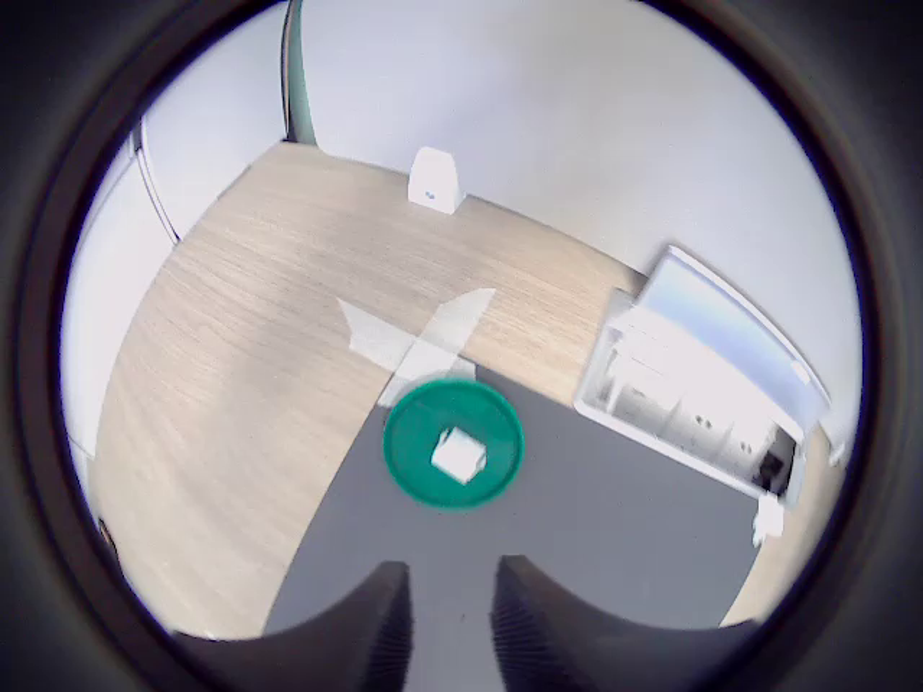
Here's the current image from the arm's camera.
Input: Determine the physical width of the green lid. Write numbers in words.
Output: Eighty-seven millimetres.
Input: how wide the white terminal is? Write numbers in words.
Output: Twenty-nine millimetres.
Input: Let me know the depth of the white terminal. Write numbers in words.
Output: Two hundred thirty-nine millimetres.
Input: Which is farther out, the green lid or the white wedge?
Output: The white wedge.
